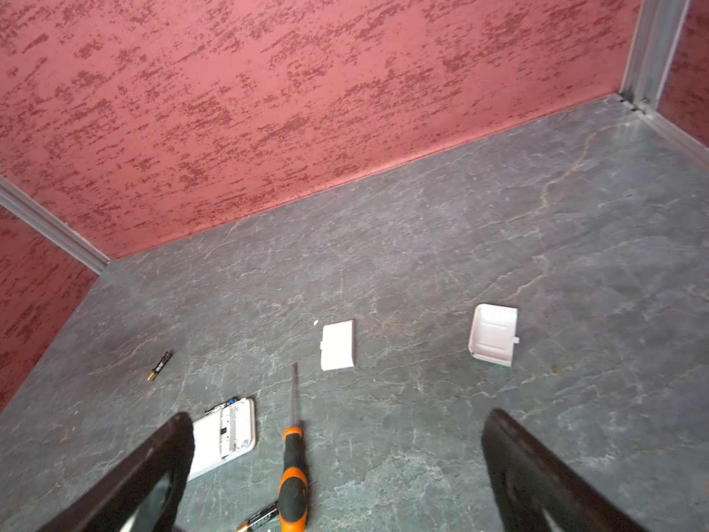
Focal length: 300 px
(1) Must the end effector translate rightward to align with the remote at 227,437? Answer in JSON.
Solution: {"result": false}
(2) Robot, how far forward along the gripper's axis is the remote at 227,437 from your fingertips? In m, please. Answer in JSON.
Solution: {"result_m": 0.153}
